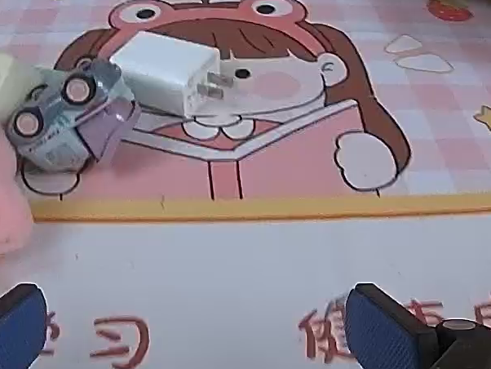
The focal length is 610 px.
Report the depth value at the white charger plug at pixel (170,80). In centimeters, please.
~32.5 centimeters.
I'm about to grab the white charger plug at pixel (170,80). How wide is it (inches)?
~2.2 inches.
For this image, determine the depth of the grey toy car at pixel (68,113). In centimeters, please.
~27.6 centimeters.
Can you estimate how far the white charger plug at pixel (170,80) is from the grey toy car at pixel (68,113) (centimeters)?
~6.9 centimeters.
